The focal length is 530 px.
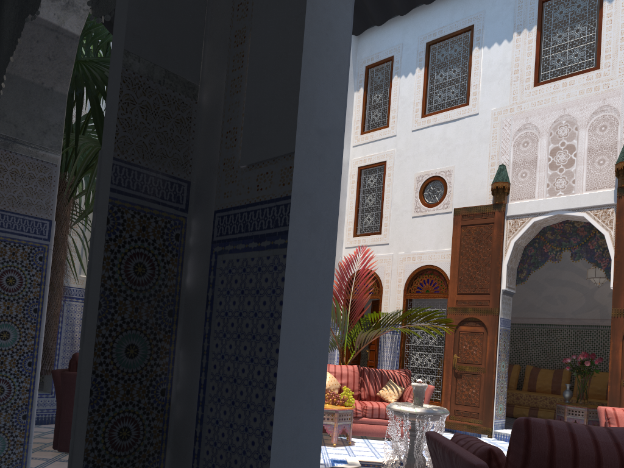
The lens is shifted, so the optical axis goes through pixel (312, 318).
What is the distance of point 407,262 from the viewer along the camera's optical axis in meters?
6.57

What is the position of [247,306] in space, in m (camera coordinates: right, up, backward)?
(-0.17, 0.03, -1.38)

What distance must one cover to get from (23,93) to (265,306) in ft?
5.53

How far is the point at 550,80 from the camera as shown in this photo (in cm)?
557

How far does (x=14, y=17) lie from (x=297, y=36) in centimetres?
139

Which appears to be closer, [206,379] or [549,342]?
[206,379]

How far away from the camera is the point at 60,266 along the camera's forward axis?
3419mm

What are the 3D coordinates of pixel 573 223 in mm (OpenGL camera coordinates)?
(2710, 986, -5540)

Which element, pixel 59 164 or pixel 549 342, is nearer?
pixel 59 164

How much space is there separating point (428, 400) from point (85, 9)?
413cm

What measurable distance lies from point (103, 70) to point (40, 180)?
88cm

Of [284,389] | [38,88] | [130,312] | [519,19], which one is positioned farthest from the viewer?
[519,19]

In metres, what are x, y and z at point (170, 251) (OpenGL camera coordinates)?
(-0.42, 0.20, -1.57)

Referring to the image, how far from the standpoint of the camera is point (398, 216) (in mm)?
6743

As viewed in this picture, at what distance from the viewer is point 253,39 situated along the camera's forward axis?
1.45 metres

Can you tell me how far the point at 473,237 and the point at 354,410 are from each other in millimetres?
2383

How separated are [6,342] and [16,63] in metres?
1.15

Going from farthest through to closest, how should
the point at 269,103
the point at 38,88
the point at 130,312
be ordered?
the point at 38,88
the point at 130,312
the point at 269,103

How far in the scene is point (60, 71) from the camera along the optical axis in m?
2.32

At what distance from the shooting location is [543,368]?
299 inches

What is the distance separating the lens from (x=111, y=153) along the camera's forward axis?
1.36m

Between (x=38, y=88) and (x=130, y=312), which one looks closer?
(x=130, y=312)

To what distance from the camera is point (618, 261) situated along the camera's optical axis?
194 inches
